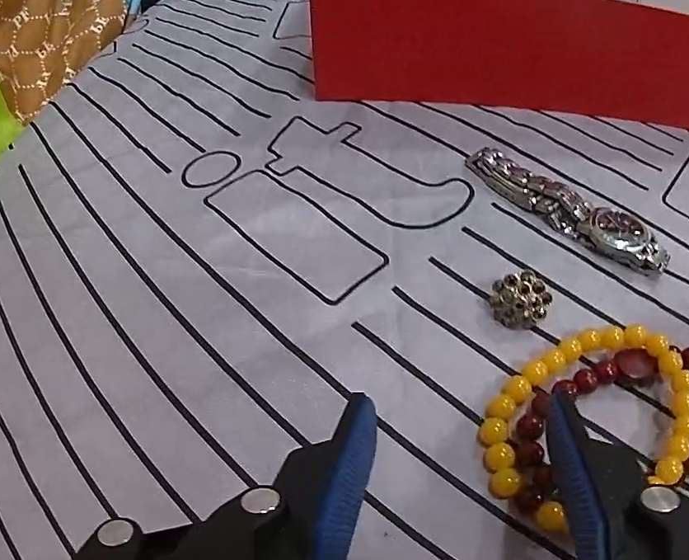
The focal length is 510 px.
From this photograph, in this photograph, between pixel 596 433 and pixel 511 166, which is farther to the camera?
pixel 511 166

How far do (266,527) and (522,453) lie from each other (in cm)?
7.6

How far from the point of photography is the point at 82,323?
0.532 feet

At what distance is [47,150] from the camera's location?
0.235 metres

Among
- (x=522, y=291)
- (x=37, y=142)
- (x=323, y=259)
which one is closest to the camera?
(x=522, y=291)

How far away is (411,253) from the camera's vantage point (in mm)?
171

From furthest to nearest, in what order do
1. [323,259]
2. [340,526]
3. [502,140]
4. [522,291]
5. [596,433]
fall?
[502,140] → [323,259] → [522,291] → [596,433] → [340,526]

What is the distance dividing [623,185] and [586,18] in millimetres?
78

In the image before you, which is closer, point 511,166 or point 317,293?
point 317,293

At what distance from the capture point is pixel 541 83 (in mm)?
214

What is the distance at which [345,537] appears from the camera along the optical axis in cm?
8.2

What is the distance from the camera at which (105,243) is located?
18.6cm

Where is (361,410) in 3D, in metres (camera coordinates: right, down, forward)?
(0.003, 0.028, 0.109)

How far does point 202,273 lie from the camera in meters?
0.172

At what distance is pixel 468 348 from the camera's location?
0.480 feet

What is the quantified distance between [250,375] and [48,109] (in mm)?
240

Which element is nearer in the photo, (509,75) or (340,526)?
(340,526)

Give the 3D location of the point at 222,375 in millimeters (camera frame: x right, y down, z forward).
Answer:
(-37, 28, 147)

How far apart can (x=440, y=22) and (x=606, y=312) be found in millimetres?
142

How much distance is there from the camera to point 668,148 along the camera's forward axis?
0.202 metres

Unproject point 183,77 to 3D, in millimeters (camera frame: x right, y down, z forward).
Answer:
(-99, -115, 270)

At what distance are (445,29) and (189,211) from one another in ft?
0.437

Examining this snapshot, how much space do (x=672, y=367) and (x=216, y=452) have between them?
132 millimetres
